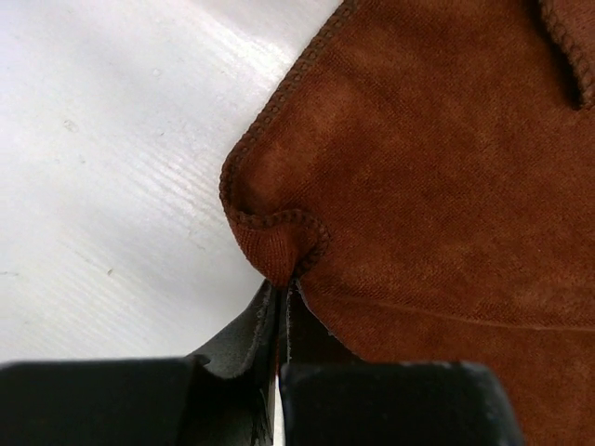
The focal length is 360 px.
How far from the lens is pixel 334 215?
14.7cm

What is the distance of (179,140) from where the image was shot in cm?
14.2

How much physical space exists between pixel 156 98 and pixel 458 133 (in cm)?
11.8

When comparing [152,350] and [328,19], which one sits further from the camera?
[152,350]

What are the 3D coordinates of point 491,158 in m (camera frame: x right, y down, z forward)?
(0.074, -0.027, 0.143)

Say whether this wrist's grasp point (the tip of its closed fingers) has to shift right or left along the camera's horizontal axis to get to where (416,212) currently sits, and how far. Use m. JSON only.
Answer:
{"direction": "right", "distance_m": 0.054}

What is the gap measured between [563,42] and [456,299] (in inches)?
4.14

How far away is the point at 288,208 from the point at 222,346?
7.2cm

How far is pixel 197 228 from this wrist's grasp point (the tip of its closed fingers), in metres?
0.04

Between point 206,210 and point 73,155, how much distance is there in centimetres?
5.7

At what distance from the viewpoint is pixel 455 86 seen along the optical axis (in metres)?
0.14

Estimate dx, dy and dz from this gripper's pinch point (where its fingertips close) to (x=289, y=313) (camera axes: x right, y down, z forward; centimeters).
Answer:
(0.4, 0.1, -4.2)

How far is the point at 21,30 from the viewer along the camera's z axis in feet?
0.43

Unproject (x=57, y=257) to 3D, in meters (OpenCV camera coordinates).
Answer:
(-0.106, 0.014, 0.154)

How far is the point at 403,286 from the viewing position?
0.497ft

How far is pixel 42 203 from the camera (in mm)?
149

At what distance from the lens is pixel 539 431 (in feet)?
0.56

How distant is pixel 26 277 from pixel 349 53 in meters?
0.17

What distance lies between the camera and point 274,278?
14.4 centimetres

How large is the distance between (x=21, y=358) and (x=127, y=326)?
0.06 m

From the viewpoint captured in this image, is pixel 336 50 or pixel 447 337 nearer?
pixel 336 50

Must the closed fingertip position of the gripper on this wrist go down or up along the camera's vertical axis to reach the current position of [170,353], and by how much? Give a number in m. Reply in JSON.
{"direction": "down", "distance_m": 0.034}

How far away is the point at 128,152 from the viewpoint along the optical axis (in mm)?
143

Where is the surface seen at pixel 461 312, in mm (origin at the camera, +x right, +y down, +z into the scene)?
(68, 37, 155)

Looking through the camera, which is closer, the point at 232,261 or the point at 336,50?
the point at 336,50
